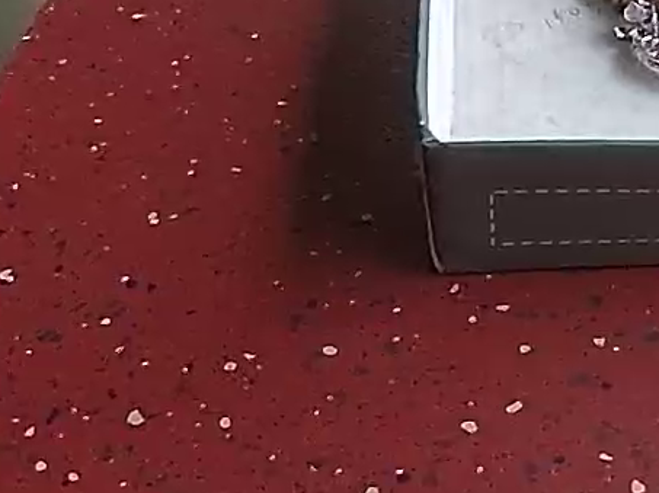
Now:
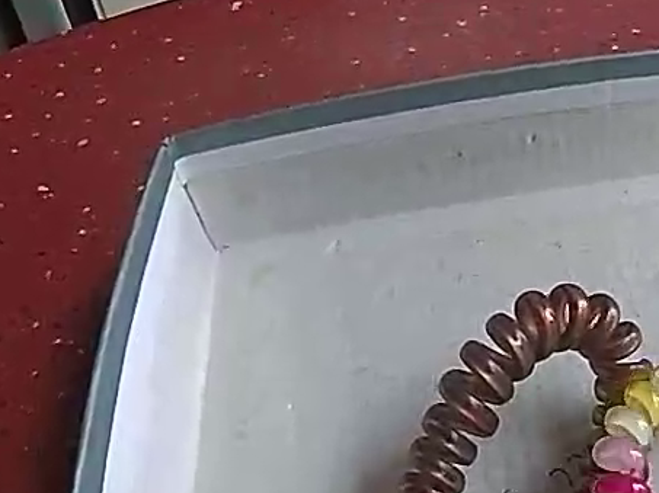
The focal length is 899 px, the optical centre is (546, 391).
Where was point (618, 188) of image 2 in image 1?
out of view
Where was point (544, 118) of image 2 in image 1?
out of view
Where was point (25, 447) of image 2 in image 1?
out of view
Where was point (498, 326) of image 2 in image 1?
out of view
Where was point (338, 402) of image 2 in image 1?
out of view
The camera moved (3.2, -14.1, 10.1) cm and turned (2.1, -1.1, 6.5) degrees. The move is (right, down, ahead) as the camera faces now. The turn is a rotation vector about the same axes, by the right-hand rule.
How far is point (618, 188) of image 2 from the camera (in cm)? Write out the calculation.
In image 1: out of view, so can't triangulate
Depth ≈ 21.3 cm
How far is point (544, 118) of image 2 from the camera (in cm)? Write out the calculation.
In image 1: out of view, so can't triangulate
Depth ≈ 20.1 cm
